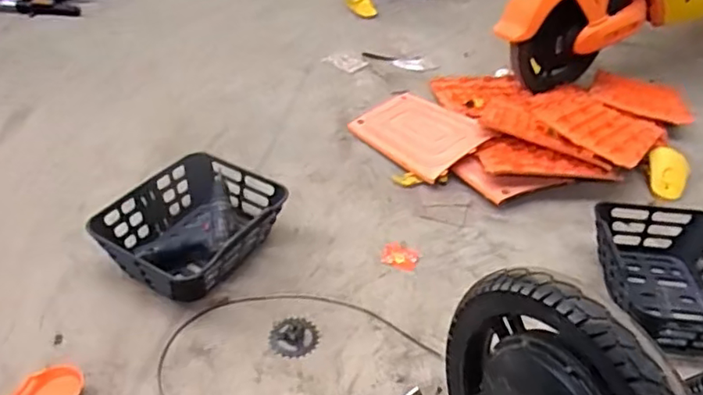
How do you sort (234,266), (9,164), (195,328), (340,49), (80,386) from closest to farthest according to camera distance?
(80,386) < (195,328) < (234,266) < (9,164) < (340,49)

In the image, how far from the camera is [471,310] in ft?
2.576

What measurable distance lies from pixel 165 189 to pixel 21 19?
4.325 feet

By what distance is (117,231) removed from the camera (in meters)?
1.163

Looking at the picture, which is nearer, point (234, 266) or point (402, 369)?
point (402, 369)

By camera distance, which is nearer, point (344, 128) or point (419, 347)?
point (419, 347)

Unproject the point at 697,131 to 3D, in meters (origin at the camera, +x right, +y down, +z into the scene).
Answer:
(0.978, -0.187, 1.678)

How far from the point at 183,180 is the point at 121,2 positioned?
1.289 metres

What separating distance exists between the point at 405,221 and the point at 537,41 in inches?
30.90

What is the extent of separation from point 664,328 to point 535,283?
0.480m

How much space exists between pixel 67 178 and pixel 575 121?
1.242 metres

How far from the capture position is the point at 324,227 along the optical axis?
4.223 ft

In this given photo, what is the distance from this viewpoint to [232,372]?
3.267 feet

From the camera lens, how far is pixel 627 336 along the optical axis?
0.598m

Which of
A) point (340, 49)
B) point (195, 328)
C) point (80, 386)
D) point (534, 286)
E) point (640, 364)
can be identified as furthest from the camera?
point (340, 49)

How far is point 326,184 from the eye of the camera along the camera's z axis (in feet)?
4.630

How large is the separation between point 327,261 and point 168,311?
323 millimetres

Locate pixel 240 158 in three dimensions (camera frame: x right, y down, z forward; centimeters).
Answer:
(-27.6, -9.6, 147.0)

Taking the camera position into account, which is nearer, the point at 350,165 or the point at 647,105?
the point at 350,165

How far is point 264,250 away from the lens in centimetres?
123.8

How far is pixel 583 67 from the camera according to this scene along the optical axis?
5.957 ft

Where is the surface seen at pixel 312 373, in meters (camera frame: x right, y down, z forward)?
(-0.067, 0.298, 1.005)

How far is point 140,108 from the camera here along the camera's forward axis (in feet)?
5.479
